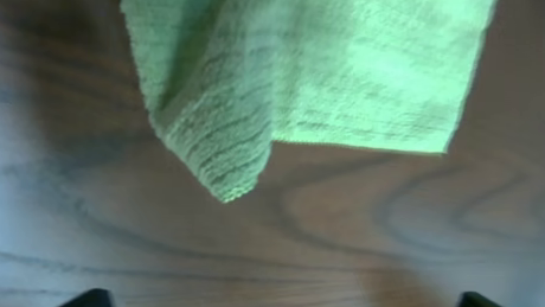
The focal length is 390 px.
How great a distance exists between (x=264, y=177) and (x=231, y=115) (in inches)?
3.23

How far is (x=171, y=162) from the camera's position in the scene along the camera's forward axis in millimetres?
186

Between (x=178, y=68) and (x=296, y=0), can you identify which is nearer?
(x=178, y=68)

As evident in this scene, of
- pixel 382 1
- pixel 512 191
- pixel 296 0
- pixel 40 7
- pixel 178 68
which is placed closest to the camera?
pixel 40 7

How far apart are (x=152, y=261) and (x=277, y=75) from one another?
0.12 meters

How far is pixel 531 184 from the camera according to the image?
383 millimetres

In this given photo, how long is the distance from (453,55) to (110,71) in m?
0.22

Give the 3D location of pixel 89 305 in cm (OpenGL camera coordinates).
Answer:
(-4.1, -3.4, -8.5)

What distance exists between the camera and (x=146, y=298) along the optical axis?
19.7cm

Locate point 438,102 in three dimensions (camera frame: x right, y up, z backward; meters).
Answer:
(0.119, 0.036, -0.274)

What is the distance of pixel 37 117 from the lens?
6.02 inches

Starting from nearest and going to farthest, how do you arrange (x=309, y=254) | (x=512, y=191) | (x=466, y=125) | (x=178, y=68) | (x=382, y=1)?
(x=178, y=68) < (x=382, y=1) < (x=309, y=254) < (x=466, y=125) < (x=512, y=191)

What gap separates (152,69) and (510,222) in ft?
1.24

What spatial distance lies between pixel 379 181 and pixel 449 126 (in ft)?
0.24

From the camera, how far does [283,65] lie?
0.20m

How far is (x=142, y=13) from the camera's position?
16.3 centimetres

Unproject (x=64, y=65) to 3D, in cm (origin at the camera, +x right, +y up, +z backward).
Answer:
(-8.1, 3.4, -15.3)

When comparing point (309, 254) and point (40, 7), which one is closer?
point (40, 7)

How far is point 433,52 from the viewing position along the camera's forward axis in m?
0.26

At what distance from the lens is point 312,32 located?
207 mm

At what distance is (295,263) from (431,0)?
0.617 feet

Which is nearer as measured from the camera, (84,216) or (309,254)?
(84,216)

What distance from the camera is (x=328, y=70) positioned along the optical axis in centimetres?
21.9
